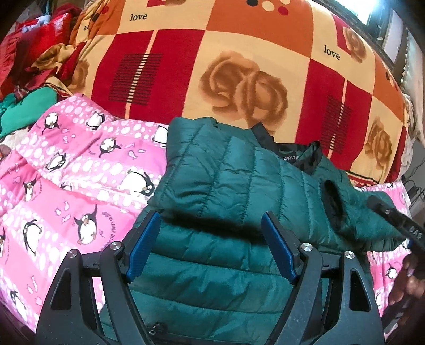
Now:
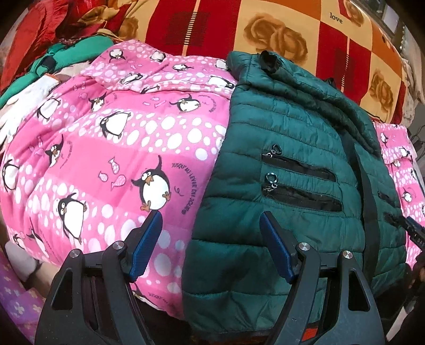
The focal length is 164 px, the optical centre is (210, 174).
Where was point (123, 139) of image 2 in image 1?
[37, 260]
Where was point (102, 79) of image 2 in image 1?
[31, 162]
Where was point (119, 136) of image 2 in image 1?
[34, 254]
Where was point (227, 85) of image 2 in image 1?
[144, 189]
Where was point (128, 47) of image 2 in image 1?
[66, 108]
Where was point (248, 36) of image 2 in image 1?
[205, 89]
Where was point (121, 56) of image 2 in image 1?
[55, 123]
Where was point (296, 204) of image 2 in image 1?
out of view
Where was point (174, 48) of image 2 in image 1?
[118, 106]
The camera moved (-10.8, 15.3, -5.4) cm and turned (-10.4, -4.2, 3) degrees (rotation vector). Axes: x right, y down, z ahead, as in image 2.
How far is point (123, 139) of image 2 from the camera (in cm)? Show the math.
Same point in image 1: (37, 260)
Lens distortion: too large to triangulate
Depth by eye ~ 18.8 cm
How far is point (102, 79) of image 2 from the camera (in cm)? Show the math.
Same point in image 1: (31, 162)
Lens distortion: too large to triangulate
Depth by eye ~ 23.4 cm
